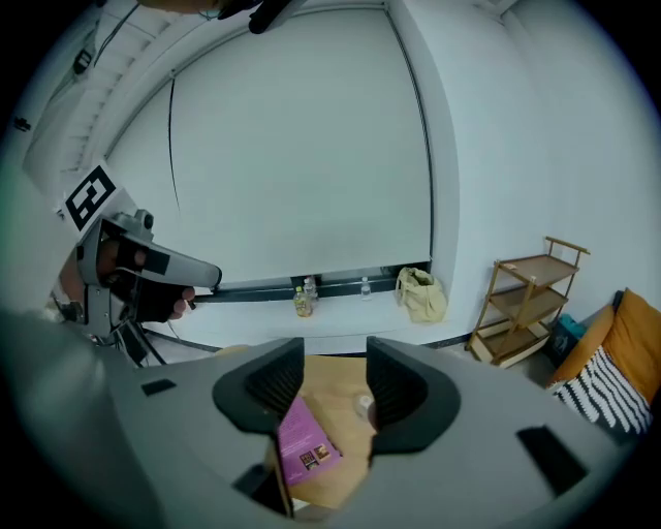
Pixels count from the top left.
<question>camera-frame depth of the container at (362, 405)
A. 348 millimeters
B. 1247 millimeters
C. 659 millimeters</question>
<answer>A</answer>
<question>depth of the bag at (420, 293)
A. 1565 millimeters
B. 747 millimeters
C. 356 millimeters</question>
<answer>B</answer>
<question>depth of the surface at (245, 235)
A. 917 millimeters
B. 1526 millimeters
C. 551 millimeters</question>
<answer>A</answer>
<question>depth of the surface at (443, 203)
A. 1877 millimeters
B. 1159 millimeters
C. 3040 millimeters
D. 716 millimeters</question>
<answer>D</answer>
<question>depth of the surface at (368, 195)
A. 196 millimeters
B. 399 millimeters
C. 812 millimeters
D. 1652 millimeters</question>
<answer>C</answer>
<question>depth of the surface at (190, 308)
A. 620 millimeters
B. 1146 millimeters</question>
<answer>B</answer>
